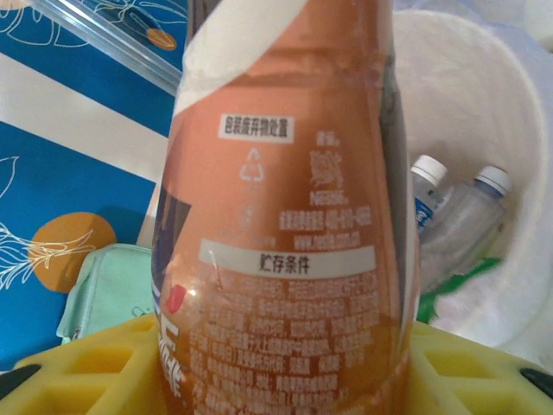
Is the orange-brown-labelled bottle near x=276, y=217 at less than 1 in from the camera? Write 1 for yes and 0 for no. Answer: 0
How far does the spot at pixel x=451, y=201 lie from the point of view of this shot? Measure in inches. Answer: 14.2 in
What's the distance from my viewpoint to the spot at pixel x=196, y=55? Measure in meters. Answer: 0.066 m
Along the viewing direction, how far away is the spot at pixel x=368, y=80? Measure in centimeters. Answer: 6.3 cm
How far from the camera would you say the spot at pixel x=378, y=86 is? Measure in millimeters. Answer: 65 mm
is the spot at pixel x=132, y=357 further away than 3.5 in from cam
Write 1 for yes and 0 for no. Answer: 0
